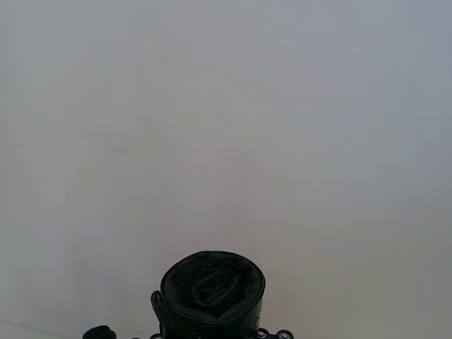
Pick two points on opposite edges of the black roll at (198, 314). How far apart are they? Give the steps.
Physical size ≈ 3.9 cm
Endpoints: (154, 308), (258, 323)
Apparent size = √((258 − 154)² + (323 − 308)²) = 105 px
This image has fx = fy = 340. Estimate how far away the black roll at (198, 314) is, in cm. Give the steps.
Depth = focal length × physical size ÷ apparent size = 340 × 3.9 ÷ 105 = 12.6 cm
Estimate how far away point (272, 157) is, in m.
0.41
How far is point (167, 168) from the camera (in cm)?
47.3
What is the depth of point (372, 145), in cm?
36.5
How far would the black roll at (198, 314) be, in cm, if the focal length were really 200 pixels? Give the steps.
Depth = focal length × physical size ÷ apparent size = 200 × 3.9 ÷ 105 = 7.4 cm
